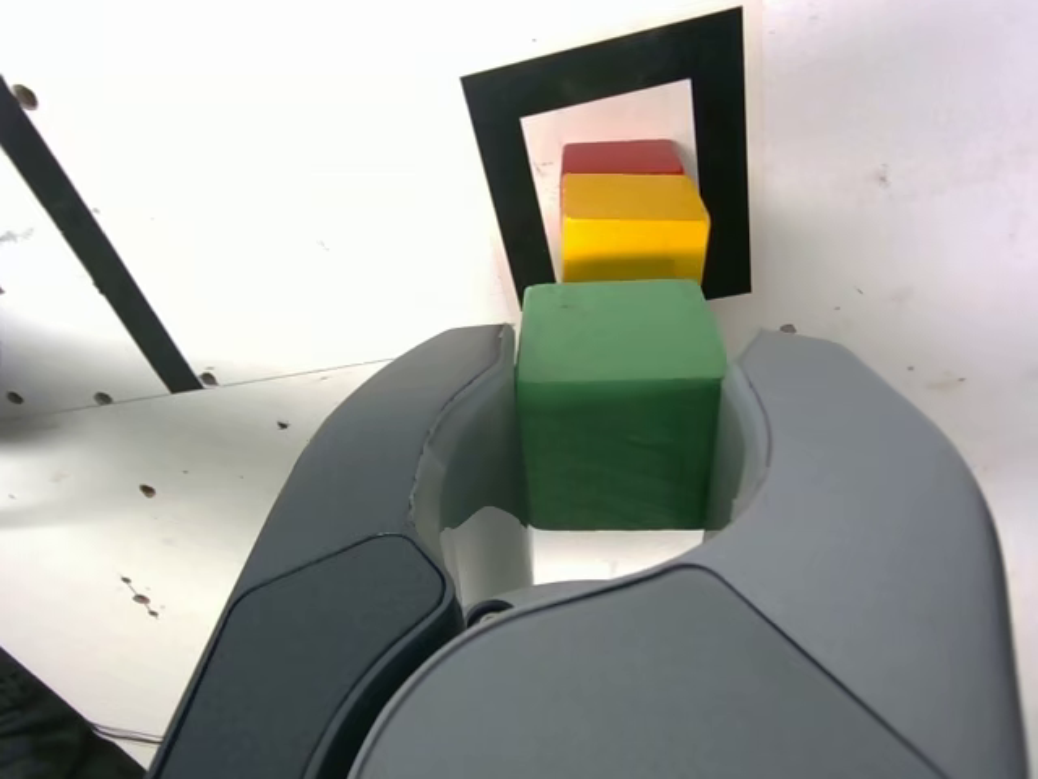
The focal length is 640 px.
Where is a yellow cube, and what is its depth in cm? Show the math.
Position in the image: (633, 228)
Opposite edges: (563, 228), (707, 228)
Apparent size = 707 - 563 = 144 px
Real size ≈ 3.8 cm
Distance = focal length · real size / apparent size = 640 · 3.8 / 144 = 16.9 cm
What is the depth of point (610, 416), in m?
0.109
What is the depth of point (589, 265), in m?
0.176
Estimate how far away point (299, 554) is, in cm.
7.4
